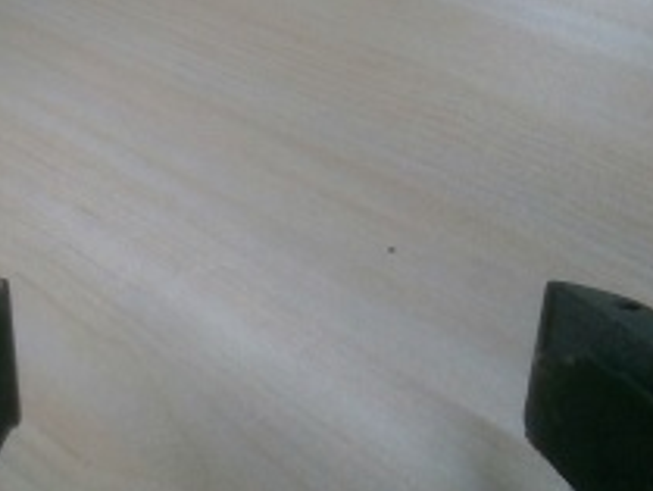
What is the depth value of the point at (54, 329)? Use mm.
Roughly 138 mm.
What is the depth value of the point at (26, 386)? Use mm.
Roughly 132 mm.
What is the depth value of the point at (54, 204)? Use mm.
Roughly 153 mm.
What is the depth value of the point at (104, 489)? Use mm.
Roughly 122 mm.
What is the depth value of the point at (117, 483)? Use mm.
Roughly 122 mm.
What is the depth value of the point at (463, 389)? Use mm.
Roughly 132 mm.
